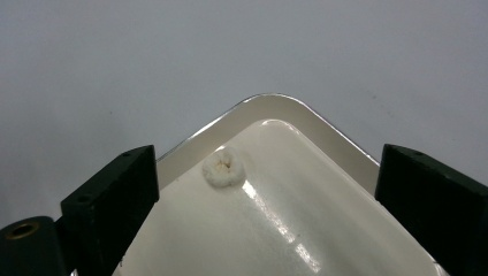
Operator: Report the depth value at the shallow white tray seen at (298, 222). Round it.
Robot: 5 inches
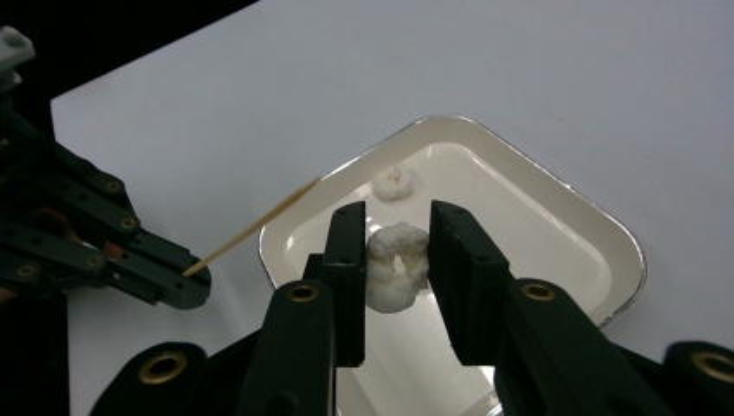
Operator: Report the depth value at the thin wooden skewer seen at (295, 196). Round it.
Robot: 9 inches
